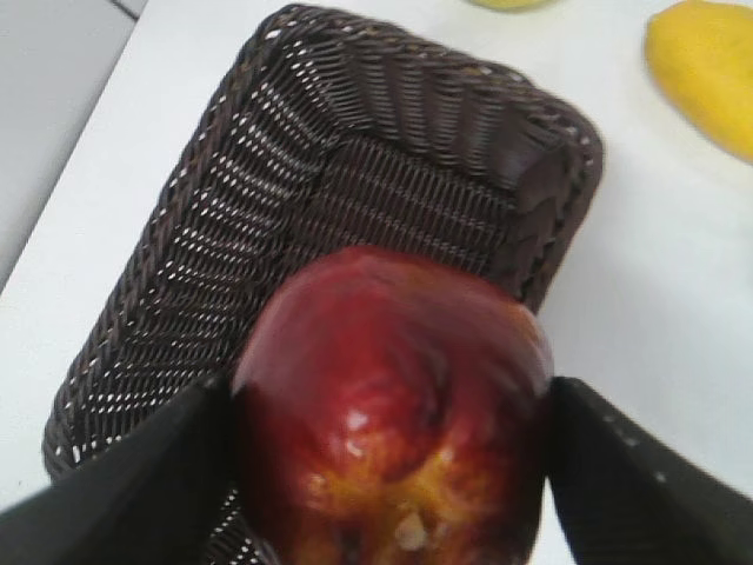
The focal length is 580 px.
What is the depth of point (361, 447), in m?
0.090
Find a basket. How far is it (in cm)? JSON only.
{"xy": [201, 234], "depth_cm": 34.2}
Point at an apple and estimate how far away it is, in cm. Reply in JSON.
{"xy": [394, 411], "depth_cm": 9.0}
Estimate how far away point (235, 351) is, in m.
0.393
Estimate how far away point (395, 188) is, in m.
0.380
